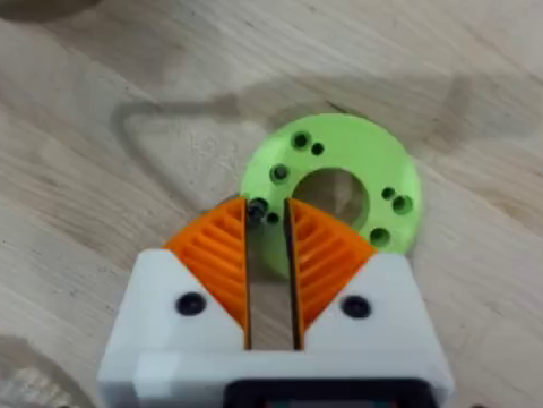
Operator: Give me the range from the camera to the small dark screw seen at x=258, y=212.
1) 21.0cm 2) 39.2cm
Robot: 1) 21.0cm
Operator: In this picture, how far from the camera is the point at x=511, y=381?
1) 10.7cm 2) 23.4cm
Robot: 2) 23.4cm
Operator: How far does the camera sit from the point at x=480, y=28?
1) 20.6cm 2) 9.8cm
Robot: 1) 20.6cm
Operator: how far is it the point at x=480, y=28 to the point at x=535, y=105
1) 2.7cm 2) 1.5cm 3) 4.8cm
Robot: 3) 4.8cm
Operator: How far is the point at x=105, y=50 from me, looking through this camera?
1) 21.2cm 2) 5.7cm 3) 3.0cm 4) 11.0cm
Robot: 1) 21.2cm
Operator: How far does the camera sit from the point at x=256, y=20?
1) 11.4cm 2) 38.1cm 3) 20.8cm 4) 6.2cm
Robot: 3) 20.8cm
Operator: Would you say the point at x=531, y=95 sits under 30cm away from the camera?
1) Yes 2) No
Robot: 1) Yes
